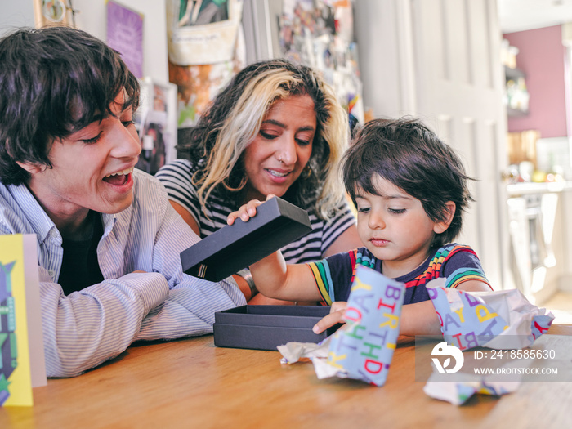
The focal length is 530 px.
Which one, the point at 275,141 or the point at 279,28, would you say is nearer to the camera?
the point at 275,141

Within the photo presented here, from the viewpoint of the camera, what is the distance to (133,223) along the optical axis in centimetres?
108

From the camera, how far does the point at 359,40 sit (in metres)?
2.83

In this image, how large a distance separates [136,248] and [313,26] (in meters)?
1.64

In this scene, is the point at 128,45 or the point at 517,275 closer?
the point at 128,45

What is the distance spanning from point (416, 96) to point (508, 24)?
3.39 metres

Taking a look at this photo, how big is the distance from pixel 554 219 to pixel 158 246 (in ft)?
14.3

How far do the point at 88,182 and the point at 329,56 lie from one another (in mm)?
1804

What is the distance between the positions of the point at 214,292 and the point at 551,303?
13.3 feet

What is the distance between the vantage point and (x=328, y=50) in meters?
2.47

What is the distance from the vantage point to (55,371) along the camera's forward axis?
74cm

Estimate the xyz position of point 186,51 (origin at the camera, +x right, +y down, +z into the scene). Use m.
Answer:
(-0.34, -0.57, 1.85)

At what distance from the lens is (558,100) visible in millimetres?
5359

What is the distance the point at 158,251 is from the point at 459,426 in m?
0.73

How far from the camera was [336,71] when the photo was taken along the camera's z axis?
2.53 metres

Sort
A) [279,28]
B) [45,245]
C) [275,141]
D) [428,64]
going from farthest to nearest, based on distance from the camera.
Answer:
1. [428,64]
2. [279,28]
3. [275,141]
4. [45,245]

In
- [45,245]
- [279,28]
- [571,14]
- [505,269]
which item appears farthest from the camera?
[571,14]

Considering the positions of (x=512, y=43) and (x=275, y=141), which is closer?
(x=275, y=141)

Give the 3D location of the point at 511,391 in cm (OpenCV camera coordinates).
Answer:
(24, 19, 58)

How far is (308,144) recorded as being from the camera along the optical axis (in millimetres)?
1472

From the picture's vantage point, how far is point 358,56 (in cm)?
284

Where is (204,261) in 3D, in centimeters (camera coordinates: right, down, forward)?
(-14, 8, 91)

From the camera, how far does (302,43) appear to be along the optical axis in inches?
90.2
